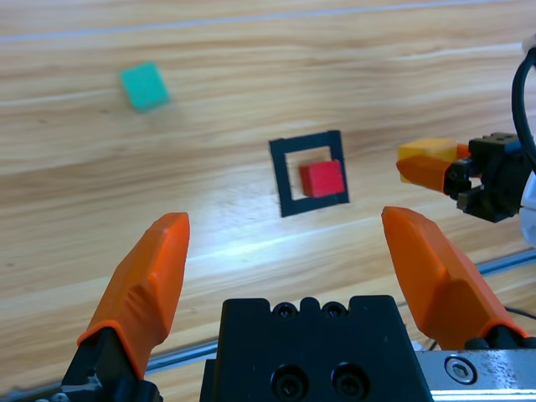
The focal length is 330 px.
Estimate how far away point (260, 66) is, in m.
0.42
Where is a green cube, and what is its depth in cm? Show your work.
Pixel: (142, 81)
Endpoints: (126, 94), (162, 80)
Apparent size = √((162 - 126)² + (94 - 80)²) = 39 px
Real size ≈ 4.1 cm
Depth = focal length · real size / apparent size = 330 · 4.1 / 39 = 34.7 cm
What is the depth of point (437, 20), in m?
0.47
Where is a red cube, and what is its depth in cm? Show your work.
Pixel: (322, 180)
Endpoints: (319, 162), (325, 196)
Apparent size = √((325 - 319)² + (196 - 162)²) = 35 px
Real size ≈ 4.3 cm
Depth = focal length · real size / apparent size = 330 · 4.3 / 35 = 40.5 cm
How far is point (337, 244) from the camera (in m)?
0.46
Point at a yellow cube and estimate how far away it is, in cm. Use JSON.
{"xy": [441, 148], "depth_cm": 32.1}
